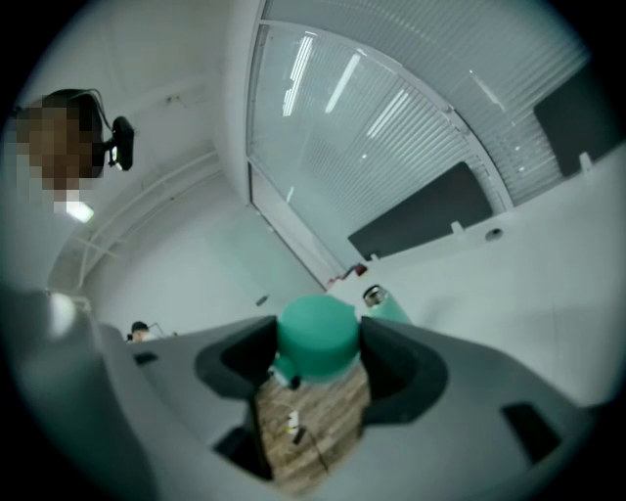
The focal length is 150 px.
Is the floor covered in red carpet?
No, it looks like wood
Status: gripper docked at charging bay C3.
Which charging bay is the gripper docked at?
C3
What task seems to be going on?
Gripping a green object
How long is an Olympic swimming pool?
50 metres
Which of the spot at pixel (318, 334) and the point at (309, 239) is the camera farther from?
The point at (309, 239).
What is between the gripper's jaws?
A rounded teal-green object is between the two dark jaws.
